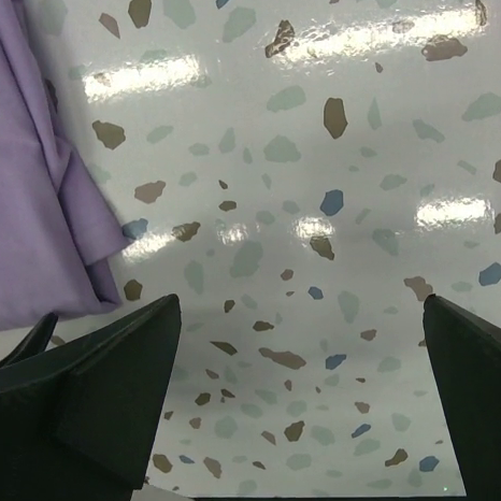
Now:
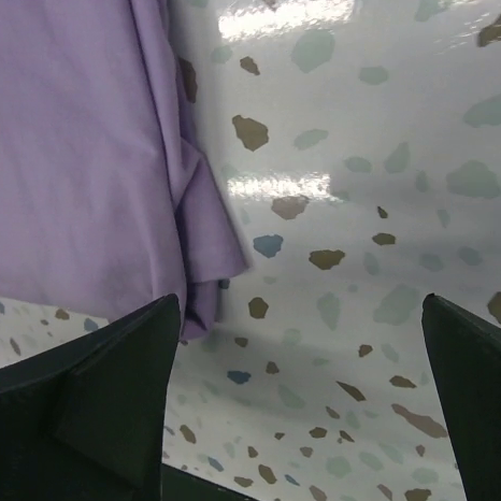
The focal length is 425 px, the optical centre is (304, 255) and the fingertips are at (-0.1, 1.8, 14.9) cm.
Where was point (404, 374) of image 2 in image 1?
[263, 318]
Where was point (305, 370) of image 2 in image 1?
[183, 339]
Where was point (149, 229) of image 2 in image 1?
[39, 216]
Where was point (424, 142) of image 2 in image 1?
[244, 126]
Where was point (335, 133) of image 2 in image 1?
[179, 127]
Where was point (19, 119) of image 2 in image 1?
out of view
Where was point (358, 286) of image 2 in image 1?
[214, 249]
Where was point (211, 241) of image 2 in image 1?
[93, 223]
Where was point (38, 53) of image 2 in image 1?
out of view
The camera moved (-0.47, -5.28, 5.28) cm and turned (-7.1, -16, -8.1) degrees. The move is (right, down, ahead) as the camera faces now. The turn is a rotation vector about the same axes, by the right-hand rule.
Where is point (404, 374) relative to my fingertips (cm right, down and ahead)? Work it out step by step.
Match in image 1: (263, 318)
Lens distortion: small
With the camera's turn undone = (263, 318) rotated by (7.1, 16, 8.1) degrees = (377, 267)
Shift in y = 267 - 374 = -107 px
Pixels from centre = 267 - 255 = 12 px
Depth = (focal length * move down - pixels from centre * move ahead) / shift = (425 * (-5.28) - 12 * 5.28) / (-107) = (-2244 - 63.36) / (-107) = -2307.36 / (-107) = 21.6 cm
Right of the camera = (x - centre x) * depth / focal length = (404 - 304) * 21.6 / 425 = 5.1 cm
Down from the camera = (y - centre y) * depth / focal length = (374 - 255) * 21.6 / 425 = 6.0 cm
From the fingertips = (right, down, depth) - fingertips = (5.1, 6.0, 21.6) - (-0.1, 1.8, 14.9) = (5.2, 4.2, 6.7) cm
Would closing now pinch that exact spot? no
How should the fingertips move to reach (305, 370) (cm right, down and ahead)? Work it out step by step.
Match in image 1: (183, 339)
Lens distortion: small
With the camera's turn undone = (183, 339) rotated by (7.1, 16, 8.1) degrees = (299, 274)
Shift in y = 274 - 370 = -96 px
Pixels from centre = 274 - 255 = 19 px
Depth = (focal length * move down - pixels from centre * move ahead) / shift = (425 * (-5.28) - 19 * 5.28) / (-96) = (-2244 - 100.32) / (-96) = -2344.32 / (-96) = 24.4 cm
Right of the camera = (x - centre x) * depth / focal length = (305 - 304) * 24.4 / 425 = 0.1 cm
Down from the camera = (y - centre y) * depth / focal length = (370 - 255) * 24.4 / 425 = 6.6 cm
From the fingertips = (right, down, depth) - fingertips = (0.1, 6.6, 24.4) - (-0.1, 1.8, 14.9) = (0.2, 4.8, 9.5) cm
Would closing now pinch that exact spot? no
